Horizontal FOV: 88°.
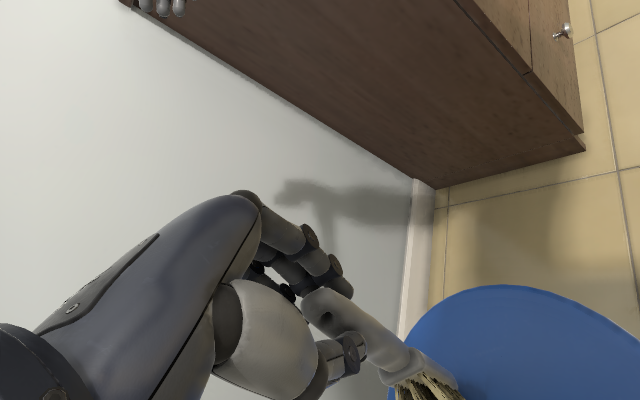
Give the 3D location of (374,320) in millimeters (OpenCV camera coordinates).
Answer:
(34, 75, 205)

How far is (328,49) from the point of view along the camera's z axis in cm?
64.1

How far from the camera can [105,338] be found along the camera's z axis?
69mm

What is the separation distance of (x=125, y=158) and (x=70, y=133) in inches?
3.34

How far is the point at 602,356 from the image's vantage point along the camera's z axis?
0.27 m

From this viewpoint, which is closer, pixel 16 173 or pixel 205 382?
pixel 205 382

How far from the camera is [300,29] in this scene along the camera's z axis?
0.61 m

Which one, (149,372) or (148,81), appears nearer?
(149,372)

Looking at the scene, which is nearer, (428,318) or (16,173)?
(428,318)

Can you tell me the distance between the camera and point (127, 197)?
56.6 centimetres

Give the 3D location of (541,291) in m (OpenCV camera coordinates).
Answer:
(0.219, 0.090, 0.327)

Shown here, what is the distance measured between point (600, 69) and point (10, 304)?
1.25 m

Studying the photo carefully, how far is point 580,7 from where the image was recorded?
0.91 metres

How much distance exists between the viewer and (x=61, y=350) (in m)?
0.07

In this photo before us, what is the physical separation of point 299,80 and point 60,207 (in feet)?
1.66

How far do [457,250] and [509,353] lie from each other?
635 mm

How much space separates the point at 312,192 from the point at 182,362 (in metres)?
0.73

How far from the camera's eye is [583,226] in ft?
2.33

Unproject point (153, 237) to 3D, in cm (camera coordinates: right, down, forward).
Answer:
(-5.3, 1.2, 10.4)

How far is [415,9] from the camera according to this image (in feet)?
1.75

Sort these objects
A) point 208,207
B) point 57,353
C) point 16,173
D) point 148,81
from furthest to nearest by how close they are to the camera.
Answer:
point 148,81, point 16,173, point 208,207, point 57,353

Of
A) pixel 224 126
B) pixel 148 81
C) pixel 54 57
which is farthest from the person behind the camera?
pixel 224 126

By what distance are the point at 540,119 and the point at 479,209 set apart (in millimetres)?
301
